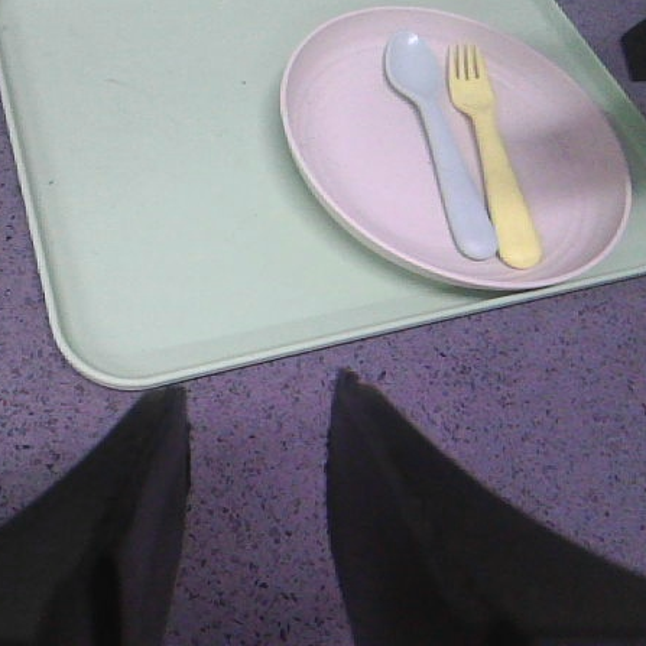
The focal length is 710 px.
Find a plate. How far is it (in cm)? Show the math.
Position in the image: (359, 143)
Edge pixels: (284, 71), (624, 229)
Size in pixels = sqrt((624 - 284)^2 + (229 - 71)^2) = 375 px
Actual size ≈ 19.7 cm
Depth = focal length * actual size / size in pixels = 710 * 19.7 / 375 = 37.3 cm
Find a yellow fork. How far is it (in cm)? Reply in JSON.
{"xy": [467, 75], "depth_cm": 44.5}
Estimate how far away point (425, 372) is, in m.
0.34
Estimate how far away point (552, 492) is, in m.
0.32
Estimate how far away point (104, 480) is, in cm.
8.4
